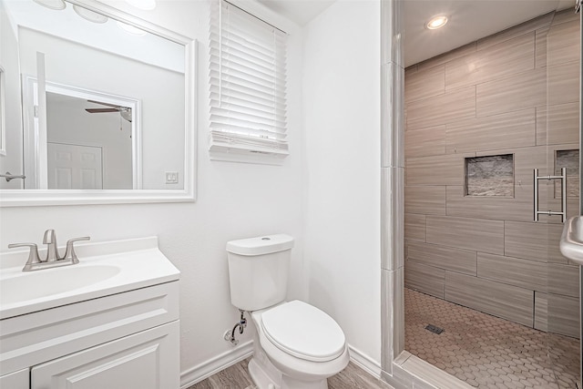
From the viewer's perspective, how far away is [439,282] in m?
2.39

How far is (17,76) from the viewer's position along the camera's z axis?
1054mm

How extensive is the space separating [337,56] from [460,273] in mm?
2162

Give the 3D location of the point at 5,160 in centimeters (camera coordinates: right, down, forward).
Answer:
(-120, -14, 102)

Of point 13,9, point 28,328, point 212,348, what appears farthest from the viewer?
point 212,348

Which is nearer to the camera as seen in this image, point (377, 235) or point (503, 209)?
point (377, 235)

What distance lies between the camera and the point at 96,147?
48.2 inches

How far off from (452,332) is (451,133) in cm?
171

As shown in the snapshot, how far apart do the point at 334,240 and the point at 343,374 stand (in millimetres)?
821

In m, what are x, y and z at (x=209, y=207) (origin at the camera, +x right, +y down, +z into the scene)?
(-0.51, 0.08, 1.52)

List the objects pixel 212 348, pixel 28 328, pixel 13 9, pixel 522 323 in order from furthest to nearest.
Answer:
pixel 522 323 > pixel 212 348 > pixel 13 9 > pixel 28 328

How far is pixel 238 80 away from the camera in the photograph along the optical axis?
63.9 inches

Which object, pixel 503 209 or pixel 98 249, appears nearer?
pixel 98 249

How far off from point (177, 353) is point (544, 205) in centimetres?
215

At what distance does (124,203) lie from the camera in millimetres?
1243

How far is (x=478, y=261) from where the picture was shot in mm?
2141

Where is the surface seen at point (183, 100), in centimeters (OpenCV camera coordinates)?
(-63, -55, 143)

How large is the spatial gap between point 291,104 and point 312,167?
528 mm

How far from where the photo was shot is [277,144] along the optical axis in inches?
70.1

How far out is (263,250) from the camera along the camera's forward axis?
143 cm

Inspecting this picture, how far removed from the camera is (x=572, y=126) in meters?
1.19

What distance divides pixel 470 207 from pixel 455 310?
0.94m

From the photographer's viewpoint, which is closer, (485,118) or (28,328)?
(28,328)
